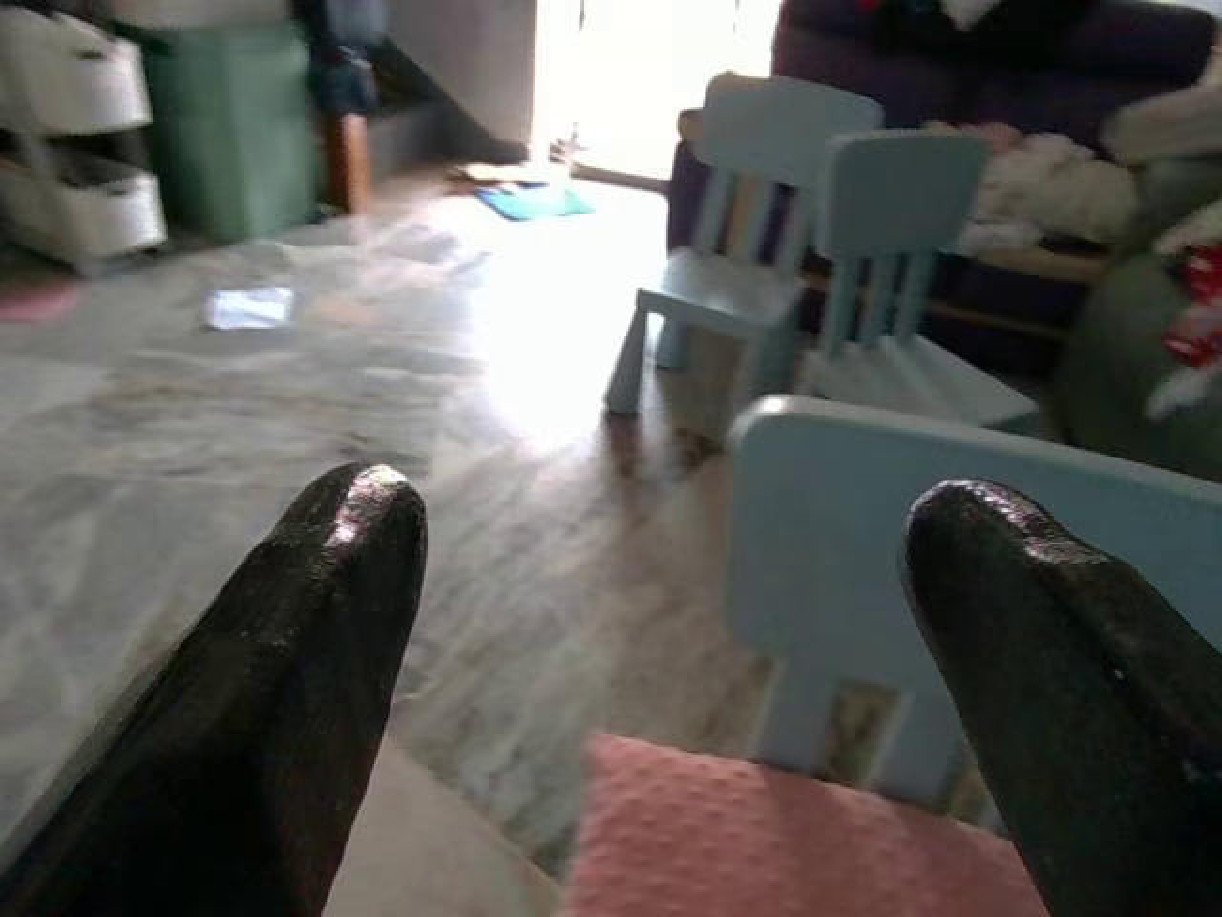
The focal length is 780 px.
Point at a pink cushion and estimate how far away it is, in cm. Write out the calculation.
Location: (694, 835)
Endpoints: (583, 826), (967, 826)
Apparent size = 967 - 583 = 384 px
Actual size ~ 23.8 cm
Distance from the camera = focal length * actual size / apparent size = 780 * 23.8 / 384 = 48.3 cm
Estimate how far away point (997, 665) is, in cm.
8.2
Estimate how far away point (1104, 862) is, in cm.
6.6
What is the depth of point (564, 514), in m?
1.141
